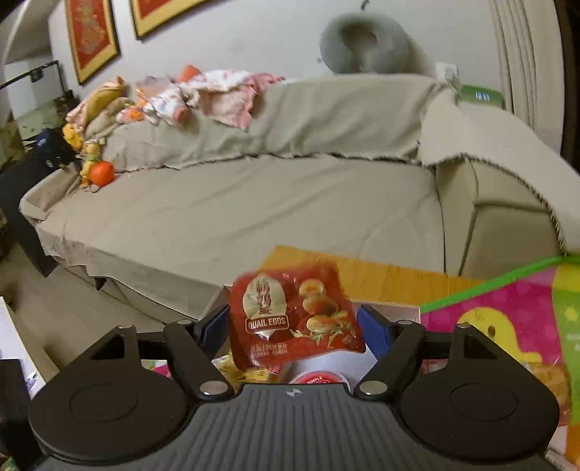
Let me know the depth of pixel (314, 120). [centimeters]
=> 85.0 cm.
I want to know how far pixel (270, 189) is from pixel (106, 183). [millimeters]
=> Straight line: 1079 mm.
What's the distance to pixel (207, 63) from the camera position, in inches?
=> Around 41.4 in.
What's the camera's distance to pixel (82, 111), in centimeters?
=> About 117.3 cm.
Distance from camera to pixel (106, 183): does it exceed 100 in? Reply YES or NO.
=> NO
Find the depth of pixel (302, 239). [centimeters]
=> Looks like 54.0 cm.
